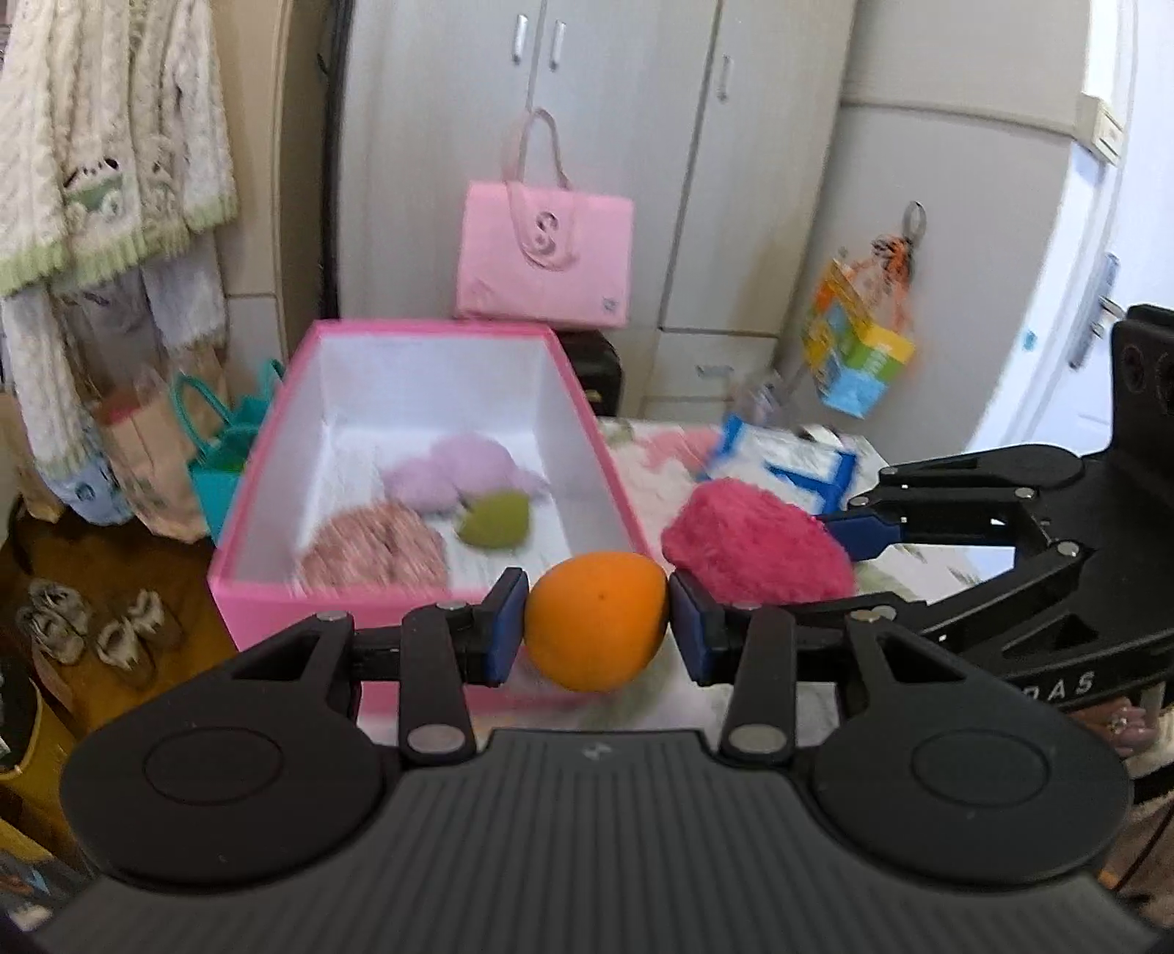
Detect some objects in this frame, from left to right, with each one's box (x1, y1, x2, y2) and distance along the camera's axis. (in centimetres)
1. shoe: [116, 589, 184, 651]; 83.5 cm
2. teal bag: [172, 360, 284, 543]; 84.7 cm
3. pink white box: [209, 320, 648, 649]; 44.6 cm
4. purple plush toy: [383, 434, 548, 514]; 40.0 cm
5. pink handbag: [456, 109, 634, 328]; 95.1 cm
6. green plush toy: [457, 490, 531, 550]; 36.7 cm
7. blue white packet: [701, 415, 857, 515]; 43.2 cm
8. colorful plastic bag: [803, 205, 925, 418]; 89.0 cm

